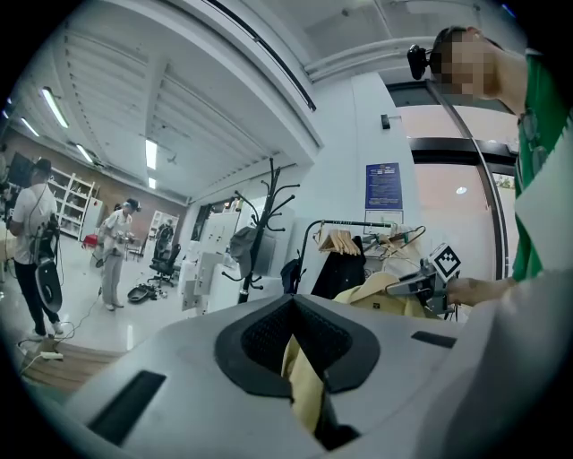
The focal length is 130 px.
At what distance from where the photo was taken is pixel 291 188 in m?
1.668

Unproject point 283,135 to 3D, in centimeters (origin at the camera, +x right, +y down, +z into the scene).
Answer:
(-5.3, -95.5, 122.8)

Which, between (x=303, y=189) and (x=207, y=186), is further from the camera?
(x=207, y=186)

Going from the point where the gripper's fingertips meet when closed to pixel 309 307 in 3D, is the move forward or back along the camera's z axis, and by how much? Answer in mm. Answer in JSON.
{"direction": "back", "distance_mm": 26}

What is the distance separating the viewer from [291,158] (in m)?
1.562

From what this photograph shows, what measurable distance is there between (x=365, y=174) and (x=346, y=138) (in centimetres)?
62.3

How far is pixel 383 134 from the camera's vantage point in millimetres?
1079

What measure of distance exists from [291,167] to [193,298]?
2.202 m

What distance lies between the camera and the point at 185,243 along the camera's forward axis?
13.367ft

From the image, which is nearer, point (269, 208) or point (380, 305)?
point (380, 305)

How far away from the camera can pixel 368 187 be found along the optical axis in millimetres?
1068

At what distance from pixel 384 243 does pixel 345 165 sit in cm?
92.0

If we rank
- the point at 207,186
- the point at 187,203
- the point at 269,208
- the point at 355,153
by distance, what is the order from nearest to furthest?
1. the point at 269,208
2. the point at 355,153
3. the point at 207,186
4. the point at 187,203

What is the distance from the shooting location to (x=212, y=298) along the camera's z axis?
1.078 meters

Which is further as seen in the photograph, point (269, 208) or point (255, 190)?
point (255, 190)

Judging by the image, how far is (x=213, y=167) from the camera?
2556 mm

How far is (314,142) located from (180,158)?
273.7 cm

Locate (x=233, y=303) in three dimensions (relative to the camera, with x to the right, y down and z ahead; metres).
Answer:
(-0.400, 0.540, 0.867)

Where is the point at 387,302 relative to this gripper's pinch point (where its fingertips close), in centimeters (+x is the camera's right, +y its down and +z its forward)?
(25.3, 14.2, 17.5)

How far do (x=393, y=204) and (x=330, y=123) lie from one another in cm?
150.8

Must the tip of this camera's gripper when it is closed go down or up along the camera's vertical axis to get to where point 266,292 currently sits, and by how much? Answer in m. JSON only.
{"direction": "down", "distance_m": 0.475}

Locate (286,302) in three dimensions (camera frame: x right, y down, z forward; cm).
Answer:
(-0.1, 5.5, 9.4)

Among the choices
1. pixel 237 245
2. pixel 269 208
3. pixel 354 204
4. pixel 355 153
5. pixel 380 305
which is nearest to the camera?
pixel 380 305

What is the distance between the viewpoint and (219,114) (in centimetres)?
125.2

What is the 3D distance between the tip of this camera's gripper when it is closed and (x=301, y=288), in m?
1.197

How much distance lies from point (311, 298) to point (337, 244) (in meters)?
0.725

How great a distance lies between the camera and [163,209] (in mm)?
3625
